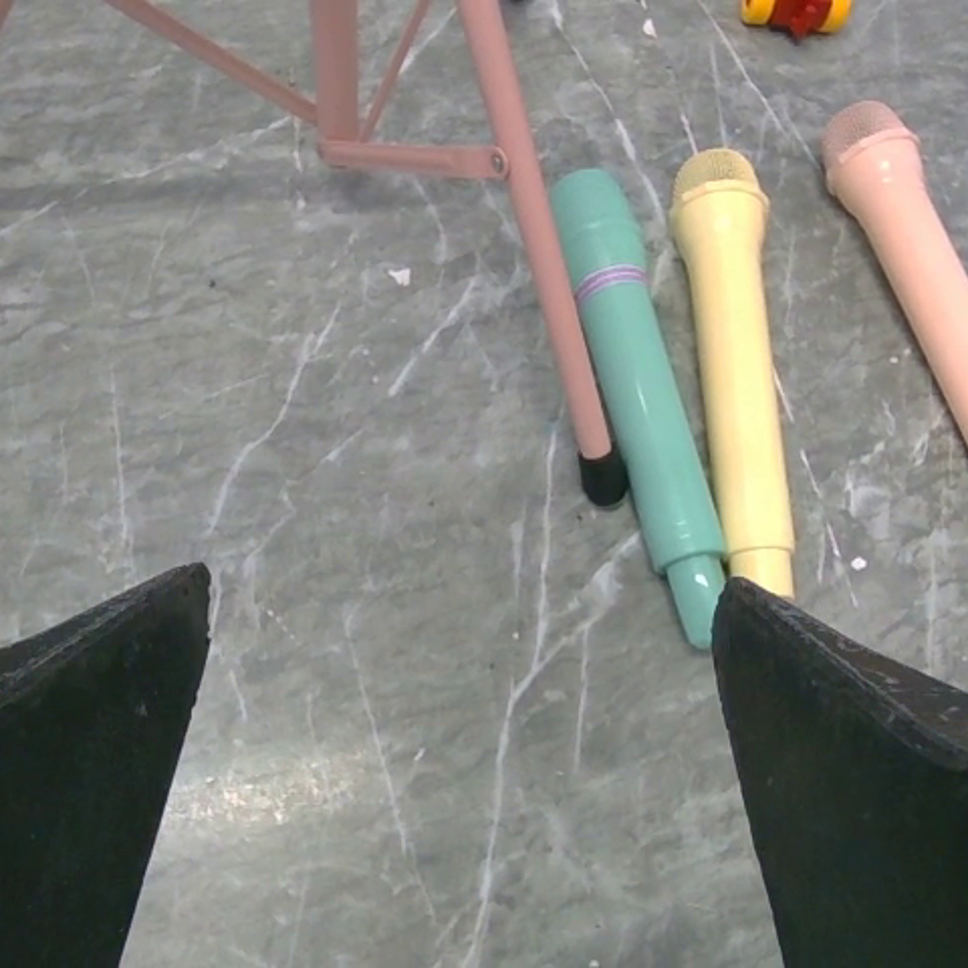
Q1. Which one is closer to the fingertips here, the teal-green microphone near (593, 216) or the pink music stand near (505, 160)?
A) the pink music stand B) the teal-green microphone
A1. A)

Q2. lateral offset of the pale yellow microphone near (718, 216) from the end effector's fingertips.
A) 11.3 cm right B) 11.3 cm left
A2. A)

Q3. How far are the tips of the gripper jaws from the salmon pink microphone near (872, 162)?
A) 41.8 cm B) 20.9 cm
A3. A)

